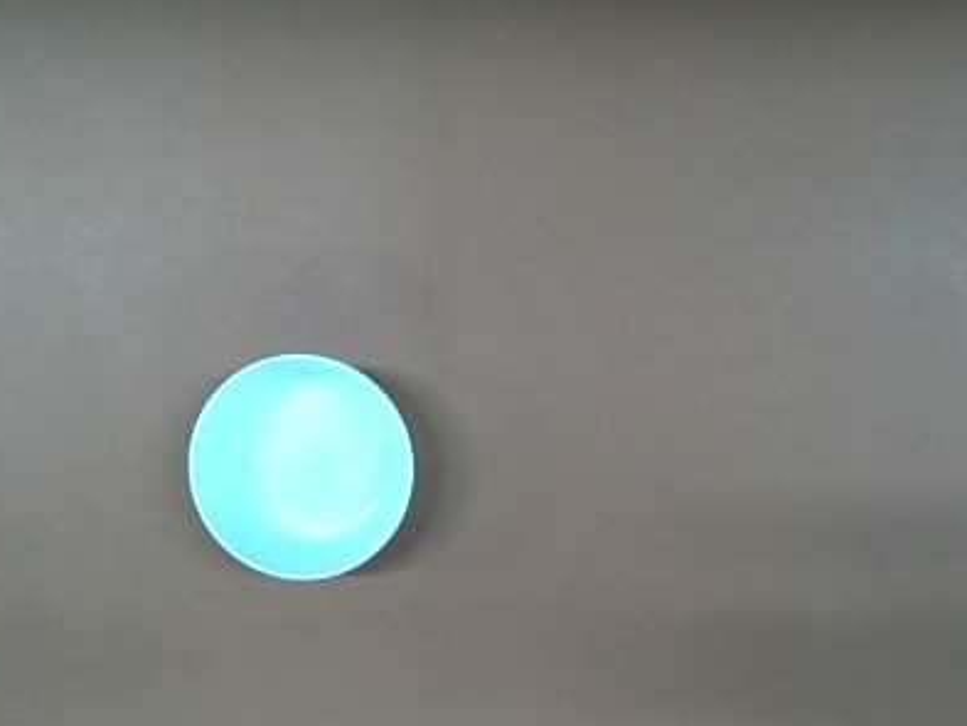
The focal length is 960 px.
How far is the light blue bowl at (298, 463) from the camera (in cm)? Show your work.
Actual span ≈ 12.2 cm
Edges: (301, 355), (301, 579)
Span in the image = 579 - 355 = 224 px
Depth = focal length · actual span / span in the image = 960 · 12.2 / 224 = 52.3 cm
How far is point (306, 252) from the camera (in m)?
0.538
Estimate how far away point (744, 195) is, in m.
0.518
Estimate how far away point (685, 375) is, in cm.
52.6
